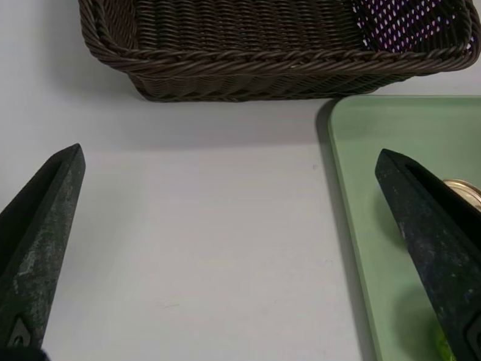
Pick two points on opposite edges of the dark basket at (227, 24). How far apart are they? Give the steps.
Physical size ≈ 29.3 cm
Edges: (82, 25), (480, 25)
Size in pixels = 480 − 82 = 398 px
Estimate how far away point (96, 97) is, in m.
0.356
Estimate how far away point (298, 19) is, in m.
0.411
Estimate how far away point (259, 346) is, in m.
0.285
